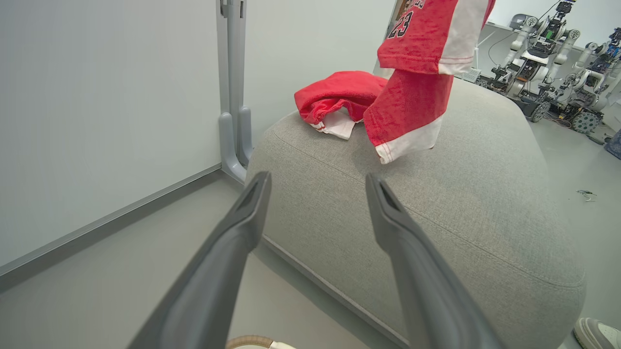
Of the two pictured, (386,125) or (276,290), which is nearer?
(386,125)

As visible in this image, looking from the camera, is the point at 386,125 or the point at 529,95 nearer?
the point at 386,125

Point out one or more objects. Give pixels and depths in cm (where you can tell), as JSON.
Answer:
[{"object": "shoe", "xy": [596, 332]}, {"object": "seat", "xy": [451, 228], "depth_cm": 30.6}, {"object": "grey post", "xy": [235, 97], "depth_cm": 65.2}]

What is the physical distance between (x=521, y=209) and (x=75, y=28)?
70.8cm

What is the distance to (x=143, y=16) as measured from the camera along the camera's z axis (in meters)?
0.397

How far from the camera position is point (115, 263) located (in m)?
0.489

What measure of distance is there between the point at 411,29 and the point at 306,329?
1.765 ft

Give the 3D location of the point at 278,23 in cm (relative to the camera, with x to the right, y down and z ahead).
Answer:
(-9.0, -39.9, 65.4)

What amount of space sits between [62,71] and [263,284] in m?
0.527

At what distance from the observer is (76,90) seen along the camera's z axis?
36.6 centimetres

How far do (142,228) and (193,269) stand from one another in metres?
0.648

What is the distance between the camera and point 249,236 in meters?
0.080

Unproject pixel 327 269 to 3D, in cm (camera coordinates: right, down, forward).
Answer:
(2.9, 18.0, 41.1)

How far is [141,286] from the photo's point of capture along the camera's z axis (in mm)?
465

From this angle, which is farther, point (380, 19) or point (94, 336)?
point (380, 19)

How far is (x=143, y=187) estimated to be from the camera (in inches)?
21.49

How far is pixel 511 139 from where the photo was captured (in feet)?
1.654

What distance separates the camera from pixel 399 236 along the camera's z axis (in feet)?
0.247
